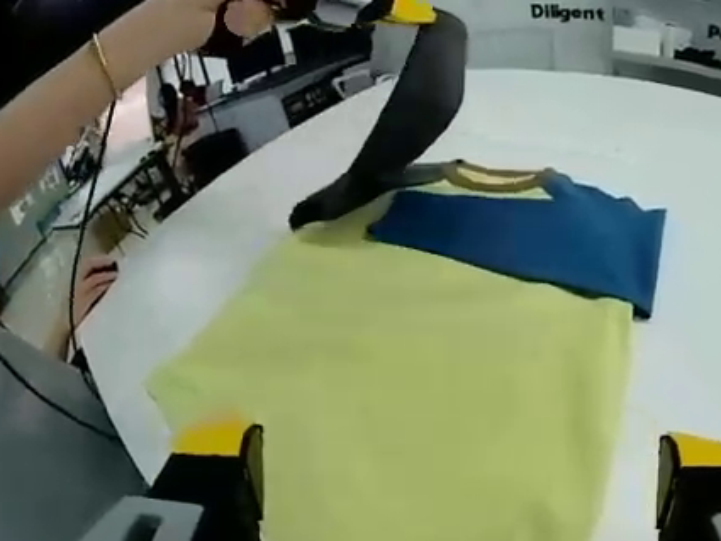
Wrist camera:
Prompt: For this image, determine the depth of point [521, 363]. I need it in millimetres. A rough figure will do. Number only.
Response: 203

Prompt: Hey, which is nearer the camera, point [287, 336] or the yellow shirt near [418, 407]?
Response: yellow shirt near [418, 407]

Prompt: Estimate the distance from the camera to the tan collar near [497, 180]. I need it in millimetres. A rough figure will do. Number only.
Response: 375

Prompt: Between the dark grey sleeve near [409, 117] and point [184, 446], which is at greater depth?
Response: dark grey sleeve near [409, 117]

